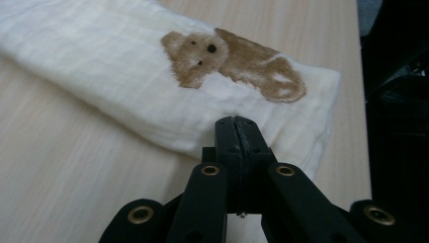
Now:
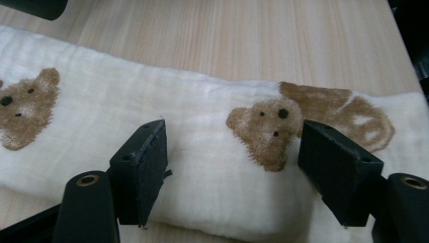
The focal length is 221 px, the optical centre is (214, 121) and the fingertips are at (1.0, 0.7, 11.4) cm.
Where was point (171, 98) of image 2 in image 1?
[124, 5]
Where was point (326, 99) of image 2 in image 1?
[253, 49]
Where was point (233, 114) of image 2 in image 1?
[169, 35]
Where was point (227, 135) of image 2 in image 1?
[158, 49]
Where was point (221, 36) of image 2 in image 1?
out of view
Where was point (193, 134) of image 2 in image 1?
[132, 37]
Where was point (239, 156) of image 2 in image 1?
[163, 66]
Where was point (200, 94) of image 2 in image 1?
[149, 10]
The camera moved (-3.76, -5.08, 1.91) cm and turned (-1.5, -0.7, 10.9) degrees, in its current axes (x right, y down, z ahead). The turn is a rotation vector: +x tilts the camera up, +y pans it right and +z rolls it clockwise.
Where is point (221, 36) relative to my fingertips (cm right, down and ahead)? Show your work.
In image 1: out of view, so can't triangulate
Depth ≈ 14.7 cm
Right of the camera = (x - centre x) × depth / focal length = (221 - 214) × 14.7 / 221 = 0.5 cm
Down from the camera = (y - centre y) × depth / focal length = (36 - 121) × 14.7 / 221 = -5.7 cm
Offset = (right, down, depth) - fingertips = (0.5, -5.7, 14.7) - (1.0, 0.7, 11.4) = (-0.5, -6.4, 3.3) cm
Between the fingers? no
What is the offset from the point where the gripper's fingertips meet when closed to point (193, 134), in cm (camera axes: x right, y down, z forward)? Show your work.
In image 1: (132, 37)
Lens distortion: small
With the camera's turn undone = (132, 37) rotated by (1.5, 0.7, -10.9) degrees = (119, 48)
Disparity in y = 48 - 134 = -86 px
Pixels from centre = 48 - 121 = -73 px
Depth = (focal length × move down - pixels from centre × move ahead) / disparity = (221 × (-5.08) - (-73) × 1.91) / (-86) = (-1122.68 - (-139.43)) / (-86) = -983.25 / (-86) = 11.4 cm
Right of the camera = (x - centre x) × depth / focal length = (193 - 214) × 11.4 / 221 = -1.1 cm
Down from the camera = (y - centre y) × depth / focal length = (134 - 121) × 11.4 / 221 = 0.7 cm
Offset = (right, down, depth) - fingertips = (-1.1, 0.7, 11.4) - (1.0, 0.7, 11.4) = (-2.1, 0.0, 0.0) cm
Between the fingers? maybe
